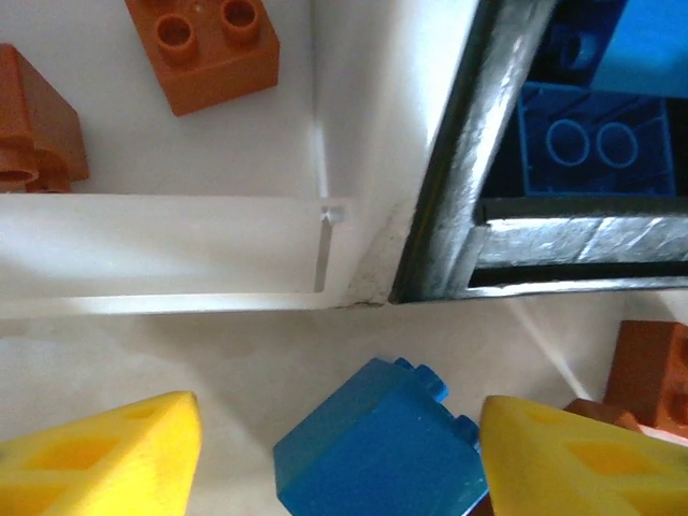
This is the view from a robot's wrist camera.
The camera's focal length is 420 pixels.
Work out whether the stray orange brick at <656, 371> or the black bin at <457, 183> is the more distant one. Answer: The stray orange brick.
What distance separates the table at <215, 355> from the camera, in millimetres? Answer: Maybe 116 mm.
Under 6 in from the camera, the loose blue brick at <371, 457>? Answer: yes
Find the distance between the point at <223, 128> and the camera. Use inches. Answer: It's roughly 4.8 in from the lens.
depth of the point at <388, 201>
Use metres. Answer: Approximately 0.076 m.
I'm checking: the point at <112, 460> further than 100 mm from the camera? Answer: no
